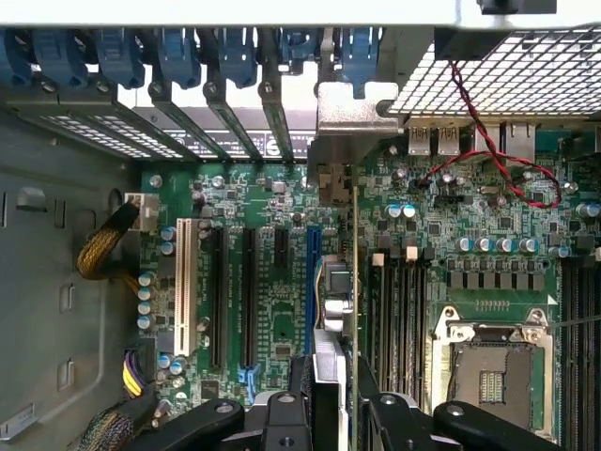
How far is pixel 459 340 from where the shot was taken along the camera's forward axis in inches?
9.12

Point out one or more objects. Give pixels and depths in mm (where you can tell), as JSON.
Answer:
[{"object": "gpu", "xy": [336, 292]}, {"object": "motherboard", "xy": [272, 310], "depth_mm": 243}, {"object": "empty CPU socket", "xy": [487, 362], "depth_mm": 235}]

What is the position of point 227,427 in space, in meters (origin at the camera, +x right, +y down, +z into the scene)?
(-0.017, 0.047, 0.087)

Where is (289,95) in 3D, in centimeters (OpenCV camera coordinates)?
(-0.4, -5.0, 13.6)

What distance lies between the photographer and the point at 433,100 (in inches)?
7.24

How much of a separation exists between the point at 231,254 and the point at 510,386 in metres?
0.20

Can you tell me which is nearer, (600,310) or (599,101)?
(599,101)

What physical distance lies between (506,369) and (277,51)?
233 millimetres

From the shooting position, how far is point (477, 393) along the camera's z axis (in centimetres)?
23.5

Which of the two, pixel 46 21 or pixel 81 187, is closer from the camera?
pixel 46 21

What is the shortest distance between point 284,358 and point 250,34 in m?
0.19

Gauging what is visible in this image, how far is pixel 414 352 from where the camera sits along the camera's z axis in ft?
0.78

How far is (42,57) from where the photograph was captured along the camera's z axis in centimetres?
12.2

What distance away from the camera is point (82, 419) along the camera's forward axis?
0.654 feet

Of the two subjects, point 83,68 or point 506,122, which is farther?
point 506,122

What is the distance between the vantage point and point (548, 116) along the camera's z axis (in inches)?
8.02

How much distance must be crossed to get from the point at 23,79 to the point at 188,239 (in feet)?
0.40

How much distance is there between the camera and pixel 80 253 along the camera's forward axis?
7.01 inches
